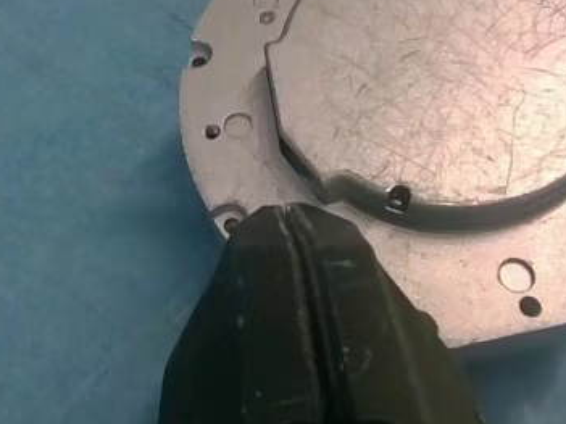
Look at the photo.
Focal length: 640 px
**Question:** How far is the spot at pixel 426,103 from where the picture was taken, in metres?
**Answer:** About 0.109 metres

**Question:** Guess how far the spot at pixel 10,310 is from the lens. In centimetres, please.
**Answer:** About 12.6 centimetres

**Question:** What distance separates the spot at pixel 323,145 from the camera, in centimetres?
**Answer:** About 10.7 centimetres

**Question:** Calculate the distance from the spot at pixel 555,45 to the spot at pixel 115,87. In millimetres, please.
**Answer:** About 102 millimetres

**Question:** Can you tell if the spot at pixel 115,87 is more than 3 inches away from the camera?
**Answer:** Yep

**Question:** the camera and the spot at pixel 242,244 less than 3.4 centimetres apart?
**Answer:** Nope

